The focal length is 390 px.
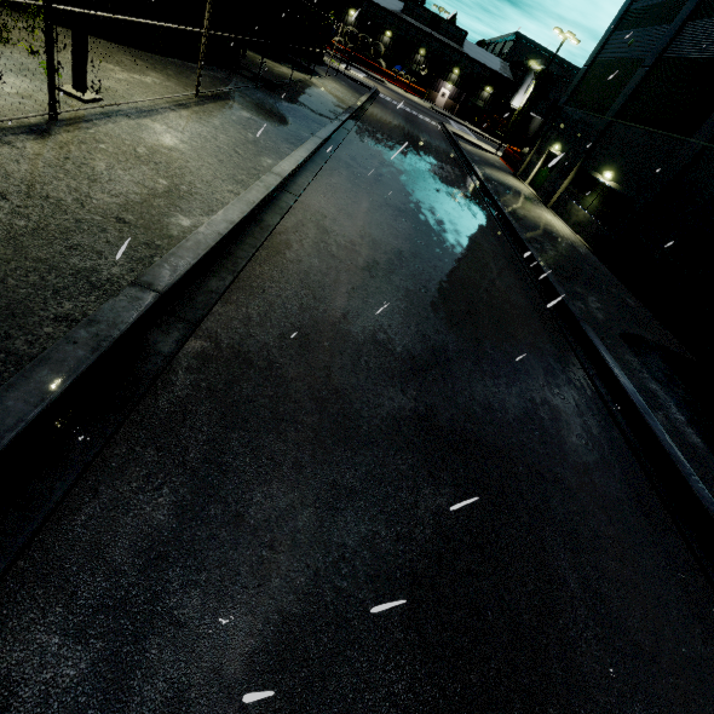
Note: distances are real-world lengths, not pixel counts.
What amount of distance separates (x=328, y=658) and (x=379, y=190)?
36.5 ft

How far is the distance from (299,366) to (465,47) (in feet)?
258

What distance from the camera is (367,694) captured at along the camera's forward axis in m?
2.53

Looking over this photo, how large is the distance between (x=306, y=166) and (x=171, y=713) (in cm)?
1036

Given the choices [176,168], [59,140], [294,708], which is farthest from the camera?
[176,168]

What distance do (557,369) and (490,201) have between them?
12539 millimetres

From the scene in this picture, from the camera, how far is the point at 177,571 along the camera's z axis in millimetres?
2559

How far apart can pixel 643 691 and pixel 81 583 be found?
438cm

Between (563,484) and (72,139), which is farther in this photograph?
(72,139)

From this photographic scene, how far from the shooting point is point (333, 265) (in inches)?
260

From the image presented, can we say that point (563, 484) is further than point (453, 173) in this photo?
No

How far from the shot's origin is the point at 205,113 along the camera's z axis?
961 centimetres

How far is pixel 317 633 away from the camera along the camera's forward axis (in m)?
2.65

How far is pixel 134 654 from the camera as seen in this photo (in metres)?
2.20

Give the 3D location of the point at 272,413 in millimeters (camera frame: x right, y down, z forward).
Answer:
(-822, 543, 3806)

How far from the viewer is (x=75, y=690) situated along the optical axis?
6.62 ft

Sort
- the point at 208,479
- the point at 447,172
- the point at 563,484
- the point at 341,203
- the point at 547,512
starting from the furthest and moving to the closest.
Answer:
the point at 447,172 > the point at 341,203 > the point at 563,484 > the point at 547,512 > the point at 208,479

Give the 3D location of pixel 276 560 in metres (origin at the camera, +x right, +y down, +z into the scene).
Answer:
(-0.58, 1.48, 2.86)

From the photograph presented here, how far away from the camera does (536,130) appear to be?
5688cm

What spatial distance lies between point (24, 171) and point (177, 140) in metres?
3.46

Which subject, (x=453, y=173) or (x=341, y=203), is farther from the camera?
(x=453, y=173)

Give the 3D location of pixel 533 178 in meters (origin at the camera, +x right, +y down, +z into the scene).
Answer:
(12.72, -12.94, 27.71)

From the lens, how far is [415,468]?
4.06 metres
